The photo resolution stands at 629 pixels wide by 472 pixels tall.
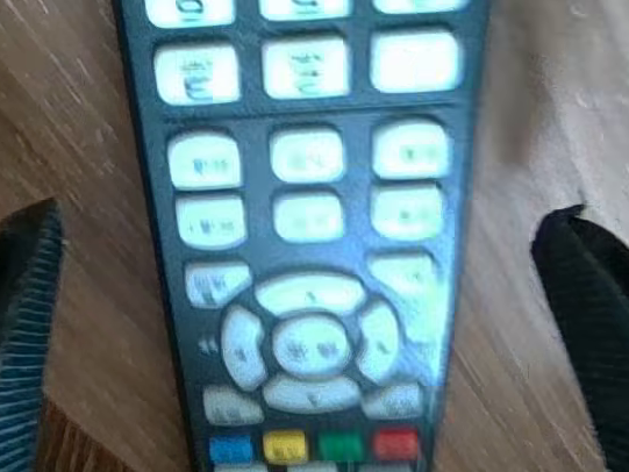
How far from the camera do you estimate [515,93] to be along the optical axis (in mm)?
132

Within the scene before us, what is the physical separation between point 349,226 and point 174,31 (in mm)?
37

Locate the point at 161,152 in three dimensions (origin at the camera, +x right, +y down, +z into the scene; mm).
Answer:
(-22, -12, 105)

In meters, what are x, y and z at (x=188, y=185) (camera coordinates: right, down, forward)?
(-0.019, -0.007, 0.107)

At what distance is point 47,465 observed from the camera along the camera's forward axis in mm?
150

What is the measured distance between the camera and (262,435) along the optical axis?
13.3 centimetres

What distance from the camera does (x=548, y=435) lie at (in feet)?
0.57

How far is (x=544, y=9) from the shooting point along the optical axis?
0.12 m

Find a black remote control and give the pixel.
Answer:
(308, 178)

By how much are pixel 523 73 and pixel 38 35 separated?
80mm

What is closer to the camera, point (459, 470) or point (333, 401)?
point (333, 401)

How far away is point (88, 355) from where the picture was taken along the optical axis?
0.15 m

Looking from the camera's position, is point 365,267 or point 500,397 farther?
point 500,397

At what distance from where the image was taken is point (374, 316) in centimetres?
12.0

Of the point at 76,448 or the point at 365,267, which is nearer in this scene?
the point at 365,267

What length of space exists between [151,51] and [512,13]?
2.38 inches

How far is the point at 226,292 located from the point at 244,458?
1.47 inches

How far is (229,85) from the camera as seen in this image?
0.10 metres
